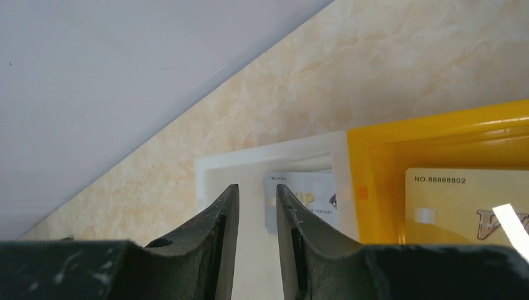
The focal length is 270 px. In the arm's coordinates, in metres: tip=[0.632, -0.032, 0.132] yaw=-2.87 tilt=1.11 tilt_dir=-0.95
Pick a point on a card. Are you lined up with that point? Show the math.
Card: at (309, 197)
Spot straight below the gripper: (323, 189)
Error right in the picture ≈ -0.014 m
Error up in the picture ≈ -0.008 m
Picture right, in the arm's axes = (cos(yaw), sin(yaw)) = (cos(-2.87), sin(-2.87)) = (-0.963, -0.268)
Picture up, in the arm's axes = (-sin(yaw), cos(yaw)) = (0.268, -0.963)
Move = error right * picture right + error up * picture up = -0.014 * (-0.963, -0.268) + (-0.008) * (0.268, -0.963) = (0.011, 0.011) m
New position = tip + move = (0.632, -0.032) + (0.011, 0.011) = (0.643, -0.021) m
Length of the move = sqrt(0.011^2 + 0.011^2) = 0.016 m
Lined up (within 0.02 m)? 0.016 < 0.02, so yes
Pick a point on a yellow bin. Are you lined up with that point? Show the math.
Yellow bin: at (436, 122)
Spot straight below the gripper: (323, 189)
Error right in the picture ≈ 0.086 m
Error up in the picture ≈ 0.031 m
Picture right, in the arm's axes = (cos(yaw), sin(yaw)) = (cos(-2.87), sin(-2.87)) = (-0.963, -0.268)
Picture up, in the arm's axes = (-sin(yaw), cos(yaw)) = (0.268, -0.963)
Move = error right * picture right + error up * picture up = 0.086 * (-0.963, -0.268) + 0.031 * (0.268, -0.963) = (-0.075, -0.053) m
New position = tip + move = (0.632, -0.032) + (-0.075, -0.053) = (0.557, -0.085) m
Length of the move = sqrt((-0.075)^2 + (-0.053)^2) = 0.092 m
Lined up (within 0.02 m)? 0.092 >= 0.02, so no
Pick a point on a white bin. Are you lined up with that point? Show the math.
White bin: at (249, 164)
Spot straight below the gripper: (323, 189)
Error right in the picture ≈ -0.028 m
Error up in the picture ≈ 0.017 m
Picture right, in the arm's axes = (cos(yaw), sin(yaw)) = (cos(-2.87), sin(-2.87)) = (-0.963, -0.268)
Picture up, in the arm's axes = (-sin(yaw), cos(yaw)) = (0.268, -0.963)
Move = error right * picture right + error up * picture up = -0.028 * (-0.963, -0.268) + 0.017 * (0.268, -0.963) = (0.032, -0.009) m
New position = tip + move = (0.632, -0.032) + (0.032, -0.009) = (0.664, -0.041) m
Length of the move = sqrt(0.032^2 + (-0.009)^2) = 0.033 m
Lined up (within 0.02 m)? 0.033 >= 0.02, so no
